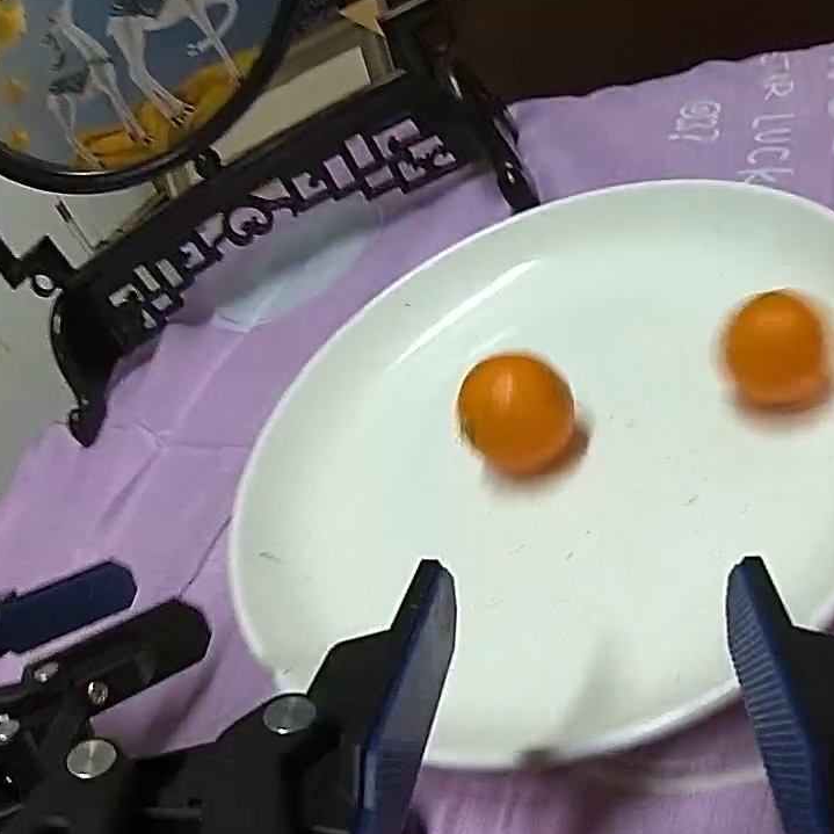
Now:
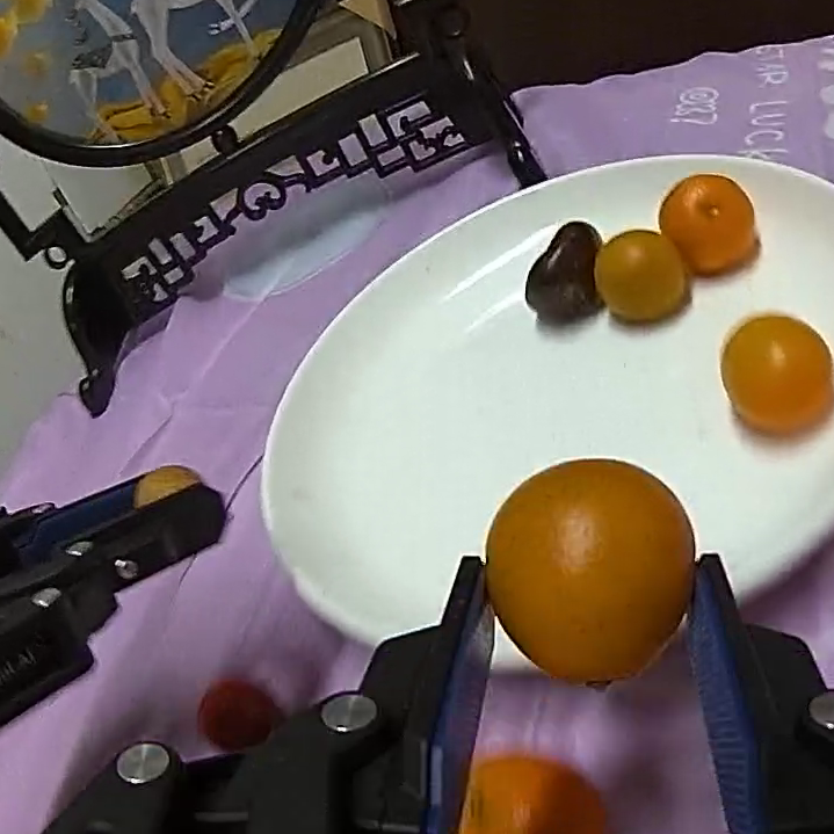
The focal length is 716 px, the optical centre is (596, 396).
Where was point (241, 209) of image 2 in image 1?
[228, 234]
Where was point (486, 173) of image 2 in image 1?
[477, 195]
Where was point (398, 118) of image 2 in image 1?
[385, 138]
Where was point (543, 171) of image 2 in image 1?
[535, 193]
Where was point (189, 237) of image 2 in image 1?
[175, 263]
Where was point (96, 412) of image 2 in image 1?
[86, 444]
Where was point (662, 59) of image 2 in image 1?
[662, 69]
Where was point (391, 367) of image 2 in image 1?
[369, 413]
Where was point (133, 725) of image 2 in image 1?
hidden
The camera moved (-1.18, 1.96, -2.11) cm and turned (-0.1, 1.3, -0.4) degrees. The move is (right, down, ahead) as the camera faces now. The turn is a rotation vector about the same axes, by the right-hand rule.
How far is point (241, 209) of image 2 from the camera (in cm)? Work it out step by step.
In image 1: (228, 234)
Lens distortion: too large to triangulate
Depth by eye ≈ 47.0 cm
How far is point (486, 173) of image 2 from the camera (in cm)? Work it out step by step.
In image 1: (477, 195)
Lens distortion: too large to triangulate
Depth by eye ≈ 47.8 cm
